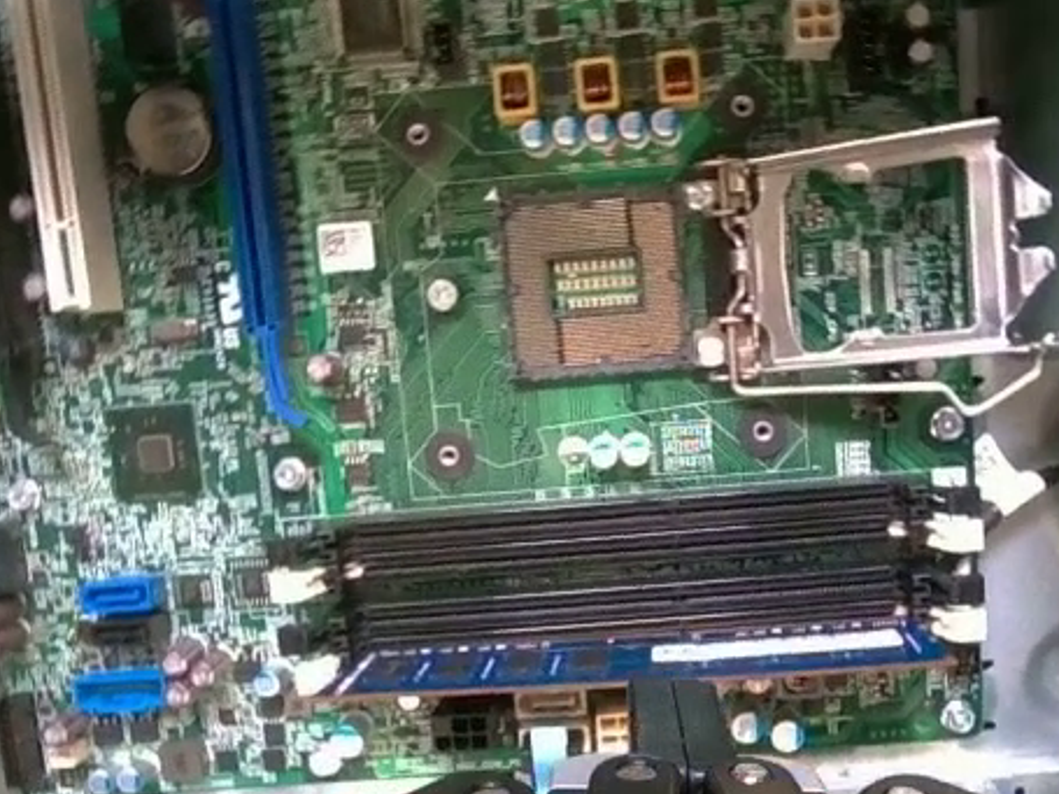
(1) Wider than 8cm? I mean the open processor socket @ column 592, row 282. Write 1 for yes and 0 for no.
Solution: 0
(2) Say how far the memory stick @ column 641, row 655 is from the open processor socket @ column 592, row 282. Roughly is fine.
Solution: 9cm
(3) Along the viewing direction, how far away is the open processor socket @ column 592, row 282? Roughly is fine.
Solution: 22cm
